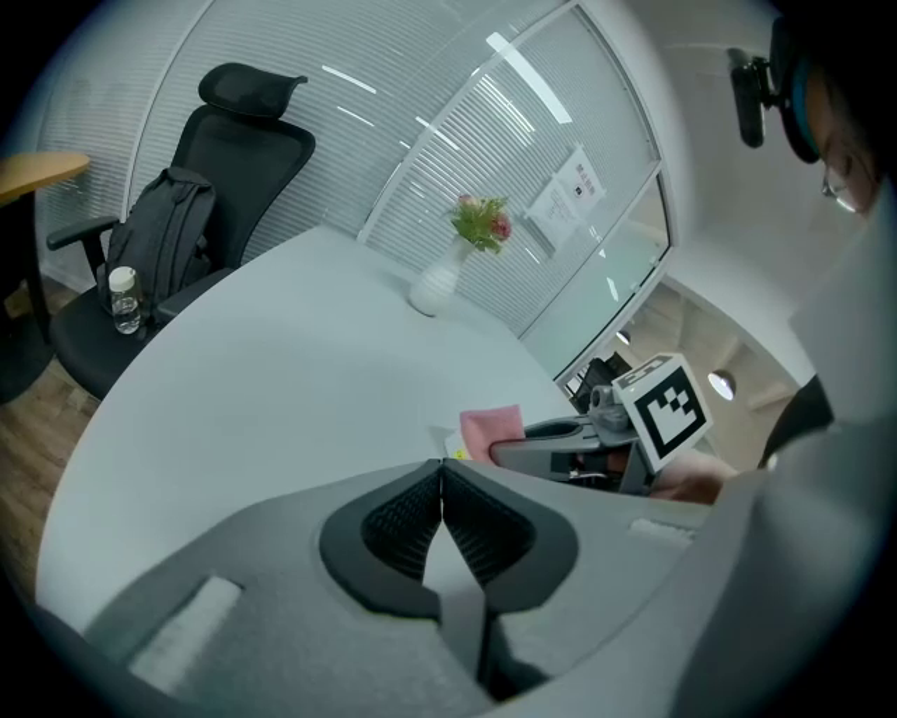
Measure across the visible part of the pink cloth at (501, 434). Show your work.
True span ≈ 6.2 cm
Edge pixels: (463, 439), (523, 432)
Apparent span = sqrt((523 - 463)^2 + (439 - 432)^2) = 60 px
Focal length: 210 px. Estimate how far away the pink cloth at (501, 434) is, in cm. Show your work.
Distance = focal length * true span / apparent span = 210 * 6.2 / 60 = 21.7 cm
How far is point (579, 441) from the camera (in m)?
0.159
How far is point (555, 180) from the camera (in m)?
0.765
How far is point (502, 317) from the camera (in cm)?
121.4
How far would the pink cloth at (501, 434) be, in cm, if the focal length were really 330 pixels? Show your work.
Distance = focal length * true span / apparent span = 330 * 6.2 / 60 = 34.1 cm
